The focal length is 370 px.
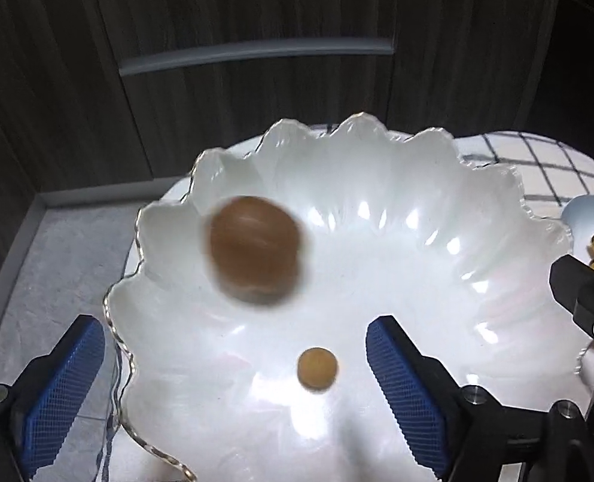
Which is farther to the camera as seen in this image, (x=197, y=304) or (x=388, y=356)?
(x=197, y=304)

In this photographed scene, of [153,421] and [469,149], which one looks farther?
[469,149]

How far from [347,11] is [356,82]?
16.8 cm

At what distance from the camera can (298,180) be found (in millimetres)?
281

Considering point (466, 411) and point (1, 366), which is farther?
point (1, 366)

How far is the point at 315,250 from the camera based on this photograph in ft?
0.895

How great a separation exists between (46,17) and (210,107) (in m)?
0.426

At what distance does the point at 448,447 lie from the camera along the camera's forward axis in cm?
6.6

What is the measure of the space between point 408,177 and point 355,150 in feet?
0.158

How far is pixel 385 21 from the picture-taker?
646mm

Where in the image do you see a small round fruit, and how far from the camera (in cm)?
[319,368], 19.8 cm

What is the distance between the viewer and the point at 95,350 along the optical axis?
9.6 cm

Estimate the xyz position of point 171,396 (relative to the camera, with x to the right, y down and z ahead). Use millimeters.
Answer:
(-60, 79, 165)

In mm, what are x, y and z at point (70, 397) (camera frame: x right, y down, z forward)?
(-57, 43, 77)

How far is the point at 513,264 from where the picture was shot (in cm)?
23.4

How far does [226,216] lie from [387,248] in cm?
12.5

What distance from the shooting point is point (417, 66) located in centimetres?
72.9

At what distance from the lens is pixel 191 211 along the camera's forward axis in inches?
9.17

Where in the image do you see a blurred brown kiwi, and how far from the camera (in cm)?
(255, 257), 22.9 cm

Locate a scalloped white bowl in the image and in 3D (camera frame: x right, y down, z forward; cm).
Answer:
[419, 197], at (9.9, -3.3, 28.3)
